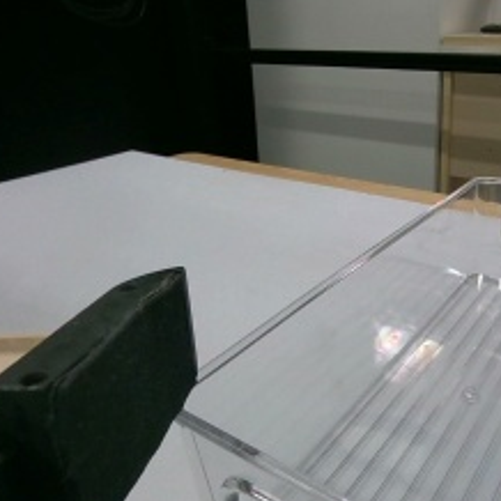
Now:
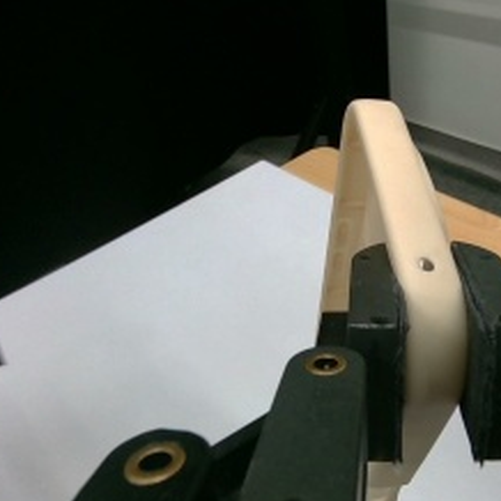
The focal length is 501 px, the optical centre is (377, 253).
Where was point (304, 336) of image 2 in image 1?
[160, 220]
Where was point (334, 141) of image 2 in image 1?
hidden
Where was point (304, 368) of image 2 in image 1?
on the gripper
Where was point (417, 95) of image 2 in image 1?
hidden
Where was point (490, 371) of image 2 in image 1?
on the gripper
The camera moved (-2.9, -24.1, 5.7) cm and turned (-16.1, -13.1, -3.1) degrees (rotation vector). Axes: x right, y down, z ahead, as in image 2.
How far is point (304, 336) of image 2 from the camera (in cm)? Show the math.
Match in image 1: (160, 220)
Lens distortion: small
Corrected for the turn = (160, 220) rotated by (16.1, 13.1, 3.1) degrees = (283, 70)
Shift in y = 70 − 336 = -266 px
Pixels from centre = 70 − 253 = -183 px
Depth = (focal length × move down − pixels from centre × move ahead) ÷ shift = (501 × (-24.1) − (-183) × 5.7) ÷ (-266) = (-12074.1 − (-1043.1)) ÷ (-266) = -11031 ÷ (-266) = 41.5 cm
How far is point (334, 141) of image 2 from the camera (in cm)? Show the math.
Match in image 1: hidden, so can't triangulate
Depth ≈ 170.3 cm
